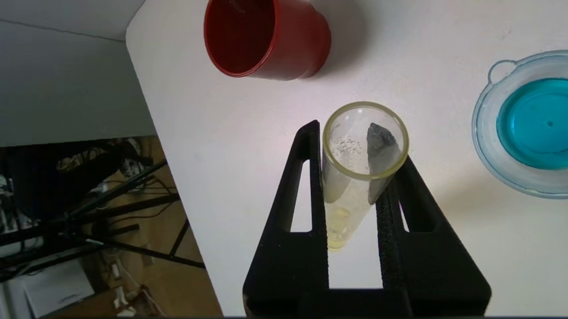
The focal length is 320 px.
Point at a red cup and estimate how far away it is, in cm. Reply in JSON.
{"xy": [272, 45], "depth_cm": 23.8}
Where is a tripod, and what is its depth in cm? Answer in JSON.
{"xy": [67, 227], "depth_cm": 111.9}
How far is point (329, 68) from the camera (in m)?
0.319
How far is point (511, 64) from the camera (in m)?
0.210
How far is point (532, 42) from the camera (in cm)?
22.9
